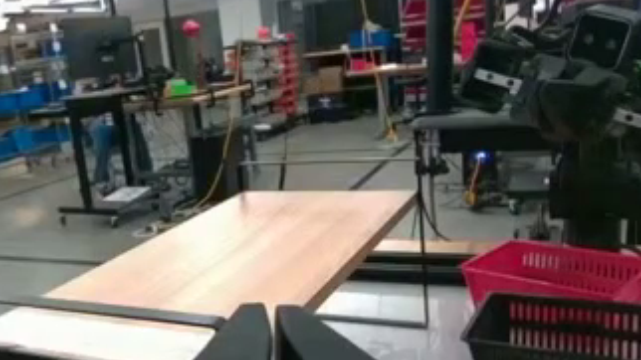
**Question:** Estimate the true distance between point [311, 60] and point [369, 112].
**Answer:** Approximately 57.5 centimeters.

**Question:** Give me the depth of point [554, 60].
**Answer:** Approximately 56.9 centimeters.

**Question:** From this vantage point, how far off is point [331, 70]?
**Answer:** Approximately 488.3 centimeters.

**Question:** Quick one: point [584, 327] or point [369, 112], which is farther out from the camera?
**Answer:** Point [369, 112].

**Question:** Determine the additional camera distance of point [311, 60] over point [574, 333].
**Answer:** Approximately 423.1 centimeters.

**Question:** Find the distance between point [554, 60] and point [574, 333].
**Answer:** Approximately 26.4 centimeters.

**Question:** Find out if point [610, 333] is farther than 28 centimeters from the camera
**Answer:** Yes.

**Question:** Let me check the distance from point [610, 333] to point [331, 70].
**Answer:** Approximately 435.4 centimeters.

